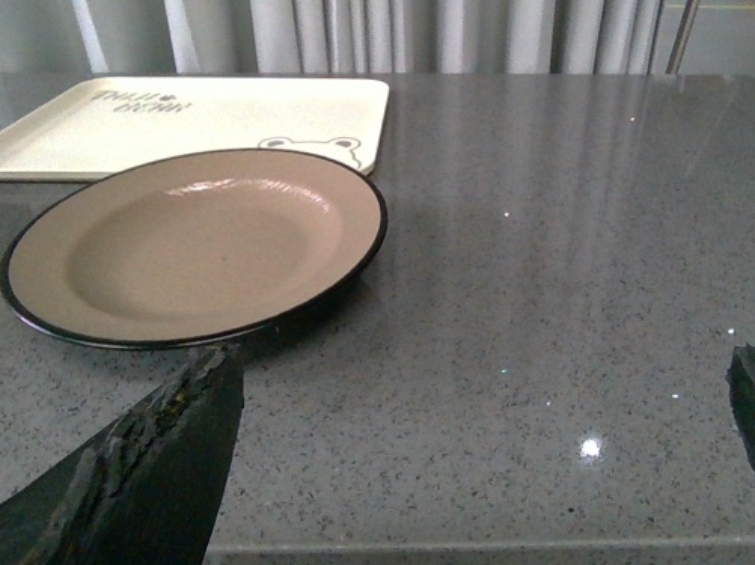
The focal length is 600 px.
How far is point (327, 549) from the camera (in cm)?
23.8
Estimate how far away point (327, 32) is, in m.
0.788
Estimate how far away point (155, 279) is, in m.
0.369
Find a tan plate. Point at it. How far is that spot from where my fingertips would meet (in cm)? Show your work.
Where the fingertips would meet: pixel (471, 362), depth ≈ 10.0 cm
Tan plate: pixel (190, 249), depth ≈ 39.9 cm
Ahead = object depth - fingertip depth = 39.9 - 10.0 = 29.9 cm
Right of the fingertips ≈ -16.3 cm
Down from the fingertips ≈ -0.8 cm
Straight-line distance = √(ahead² + right² + down²) = √(29.9² + (-16.3)² + (-0.8)²) = 34.1 cm
